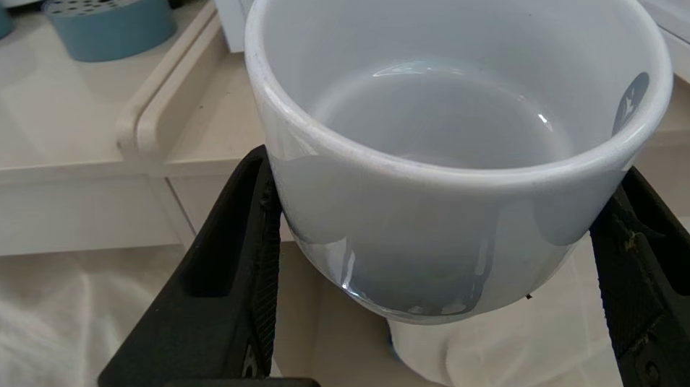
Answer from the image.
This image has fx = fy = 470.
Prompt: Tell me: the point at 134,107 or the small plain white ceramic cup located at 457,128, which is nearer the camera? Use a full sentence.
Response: From the camera's viewpoint, the closer of the point at 134,107 and the small plain white ceramic cup located at 457,128 is the small plain white ceramic cup located at 457,128.

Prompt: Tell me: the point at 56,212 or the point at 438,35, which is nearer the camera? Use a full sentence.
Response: From the camera's viewpoint, the closer of the point at 56,212 and the point at 438,35 is the point at 438,35.

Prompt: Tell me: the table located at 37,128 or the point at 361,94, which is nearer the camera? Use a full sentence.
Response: From the camera's viewpoint, the closer of the table located at 37,128 and the point at 361,94 is the point at 361,94.

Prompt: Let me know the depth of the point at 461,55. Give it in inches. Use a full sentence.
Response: The distance from the camera to the point at 461,55 is 5.0 inches.

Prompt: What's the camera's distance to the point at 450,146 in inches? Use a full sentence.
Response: Measured from the camera, the point at 450,146 is 5.0 inches away.

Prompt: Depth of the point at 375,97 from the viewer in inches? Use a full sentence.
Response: The point at 375,97 has a depth from the camera of 5.1 inches.

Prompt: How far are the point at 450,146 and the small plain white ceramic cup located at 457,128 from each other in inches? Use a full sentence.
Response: Measured point to point, the point at 450,146 and the small plain white ceramic cup located at 457,128 are 0.2 inches apart.

